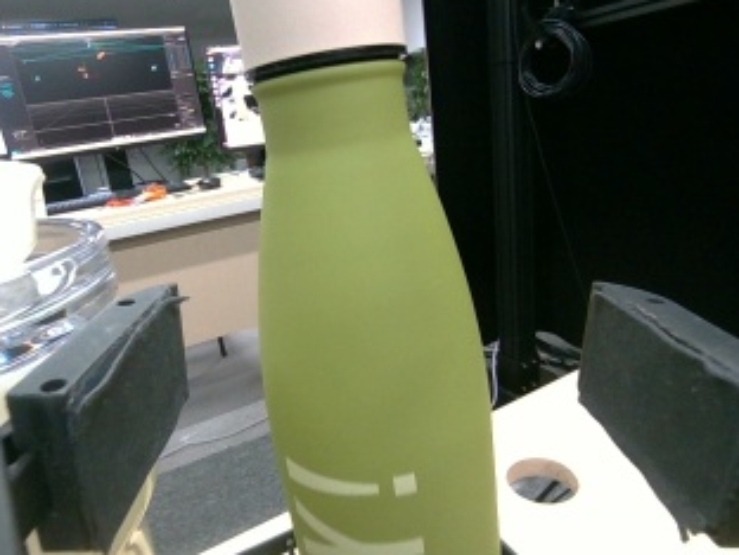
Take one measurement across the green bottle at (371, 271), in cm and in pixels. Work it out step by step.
Physical span: about 5.6 cm
Opposite edges: (258, 282), (461, 264)
Span in the image = sqrt((461 - 258)^2 + (282 - 264)^2) = 204 px
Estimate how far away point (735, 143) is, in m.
0.965
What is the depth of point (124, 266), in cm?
137.8
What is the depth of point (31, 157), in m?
1.564
